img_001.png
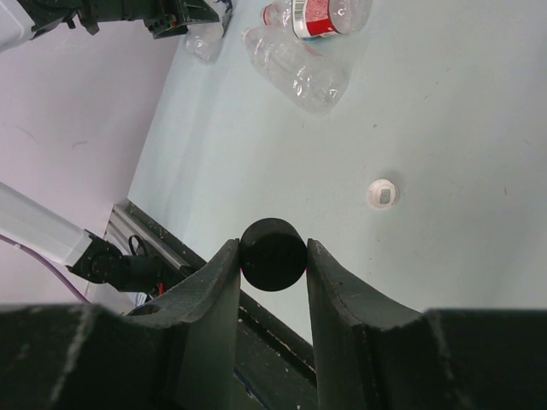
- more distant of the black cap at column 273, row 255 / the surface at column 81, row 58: The surface at column 81, row 58.
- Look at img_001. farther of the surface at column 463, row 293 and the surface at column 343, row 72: The surface at column 343, row 72.
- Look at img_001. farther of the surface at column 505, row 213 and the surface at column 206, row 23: The surface at column 206, row 23.
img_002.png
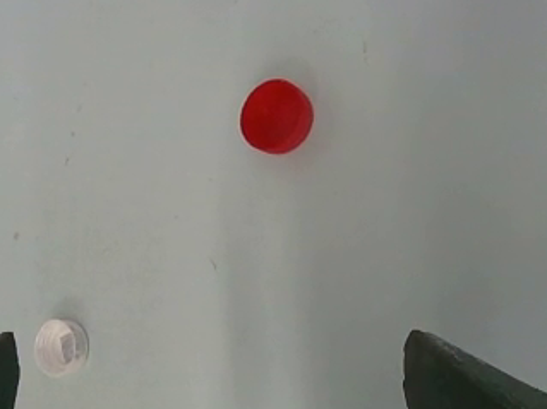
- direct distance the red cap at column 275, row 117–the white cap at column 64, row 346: 0.171 m.
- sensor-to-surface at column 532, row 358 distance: 0.245 m.
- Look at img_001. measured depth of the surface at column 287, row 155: 0.444 m.
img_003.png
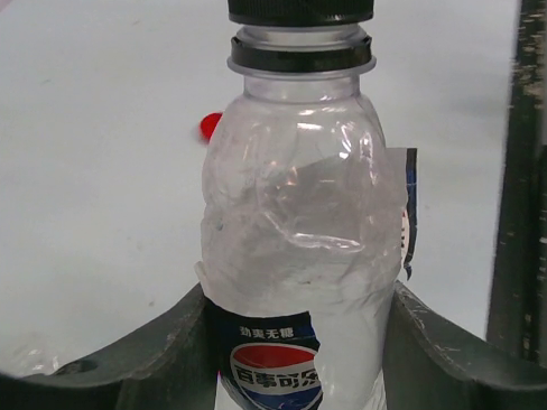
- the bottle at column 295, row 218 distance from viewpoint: 0.093 m.
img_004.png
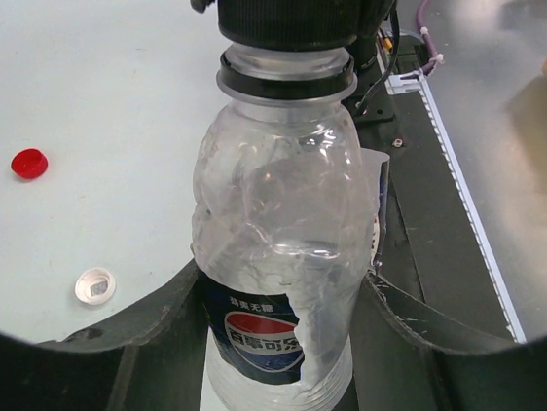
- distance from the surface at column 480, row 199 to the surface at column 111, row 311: 0.340 m.
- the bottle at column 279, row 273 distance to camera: 0.095 m.
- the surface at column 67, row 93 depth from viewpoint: 0.462 m.
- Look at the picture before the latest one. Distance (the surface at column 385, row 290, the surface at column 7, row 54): 0.667 m.
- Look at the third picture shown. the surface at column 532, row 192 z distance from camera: 0.346 m.
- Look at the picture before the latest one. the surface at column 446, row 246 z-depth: 0.329 m.
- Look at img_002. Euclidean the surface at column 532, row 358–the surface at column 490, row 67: 0.112 m.
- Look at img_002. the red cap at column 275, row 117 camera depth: 0.302 m.
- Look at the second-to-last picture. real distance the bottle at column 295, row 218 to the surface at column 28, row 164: 0.462 m.
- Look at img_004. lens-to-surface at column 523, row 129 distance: 0.379 m.
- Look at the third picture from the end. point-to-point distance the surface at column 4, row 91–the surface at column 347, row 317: 0.269 m.
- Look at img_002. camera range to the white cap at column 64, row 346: 0.354 m.
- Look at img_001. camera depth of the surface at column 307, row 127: 0.430 m.
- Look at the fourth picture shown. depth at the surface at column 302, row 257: 0.094 m.
